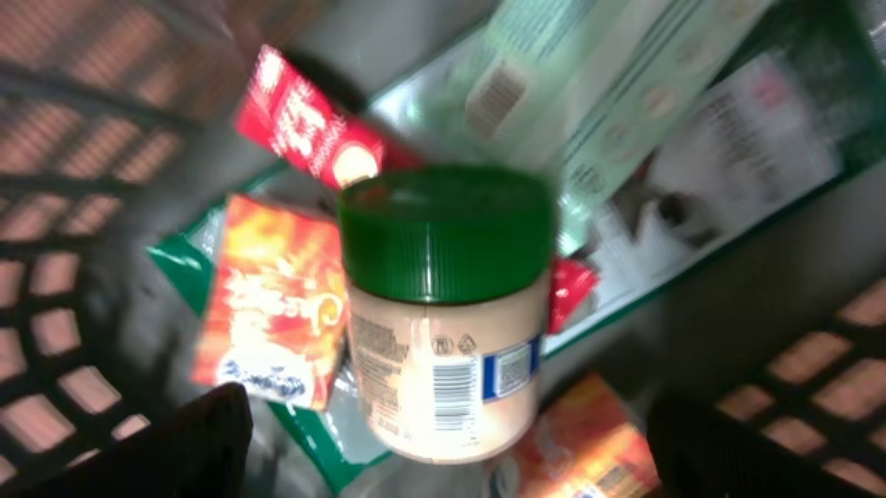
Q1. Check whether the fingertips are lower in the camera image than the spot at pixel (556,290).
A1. yes

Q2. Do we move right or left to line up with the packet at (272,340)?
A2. left

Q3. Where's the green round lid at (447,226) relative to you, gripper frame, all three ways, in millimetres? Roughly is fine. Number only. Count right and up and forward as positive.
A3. 1, 24, 41

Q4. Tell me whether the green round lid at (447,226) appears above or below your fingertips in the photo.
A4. above

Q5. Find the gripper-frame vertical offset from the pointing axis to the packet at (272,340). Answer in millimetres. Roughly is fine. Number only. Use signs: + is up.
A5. -29

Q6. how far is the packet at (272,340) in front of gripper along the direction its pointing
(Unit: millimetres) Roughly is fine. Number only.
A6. 61

